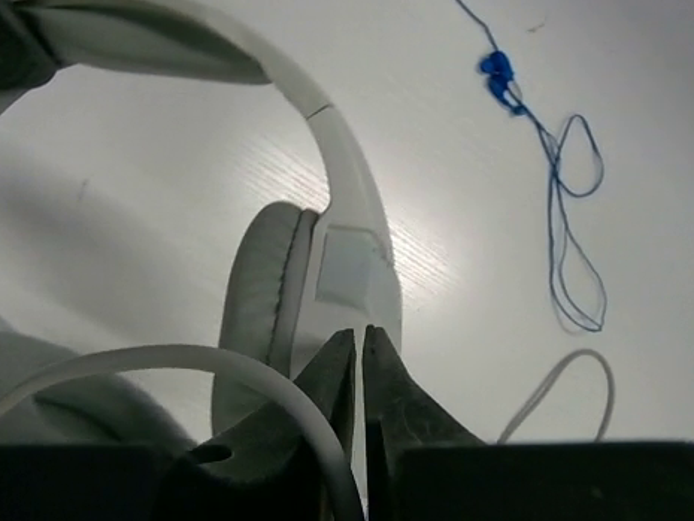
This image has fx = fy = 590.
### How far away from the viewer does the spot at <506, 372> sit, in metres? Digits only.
0.478

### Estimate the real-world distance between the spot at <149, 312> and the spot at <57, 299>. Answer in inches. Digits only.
2.2

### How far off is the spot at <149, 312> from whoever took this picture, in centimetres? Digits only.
39.5

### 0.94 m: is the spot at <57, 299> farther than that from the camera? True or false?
false

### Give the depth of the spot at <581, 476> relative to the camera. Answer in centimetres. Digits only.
3.2

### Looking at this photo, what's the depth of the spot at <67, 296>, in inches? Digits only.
15.0

